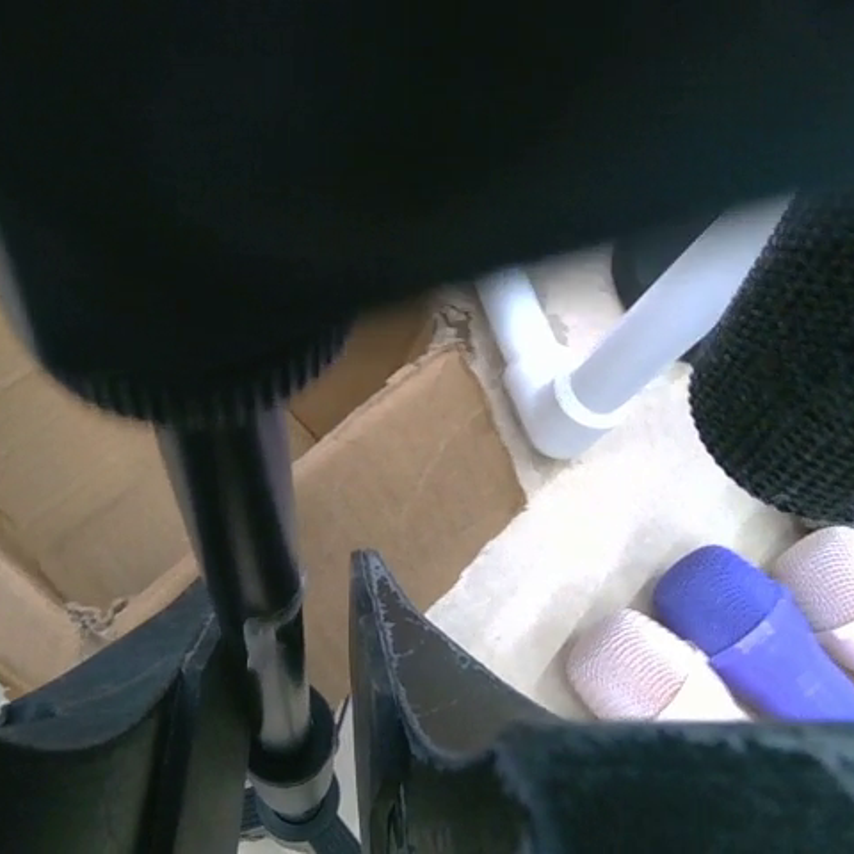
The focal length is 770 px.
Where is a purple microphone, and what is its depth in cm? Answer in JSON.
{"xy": [728, 609], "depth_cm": 30.3}
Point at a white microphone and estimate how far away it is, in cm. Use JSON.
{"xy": [853, 588], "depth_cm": 31.7}
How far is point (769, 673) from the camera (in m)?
0.301
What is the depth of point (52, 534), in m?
0.312
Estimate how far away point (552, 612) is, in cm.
33.7
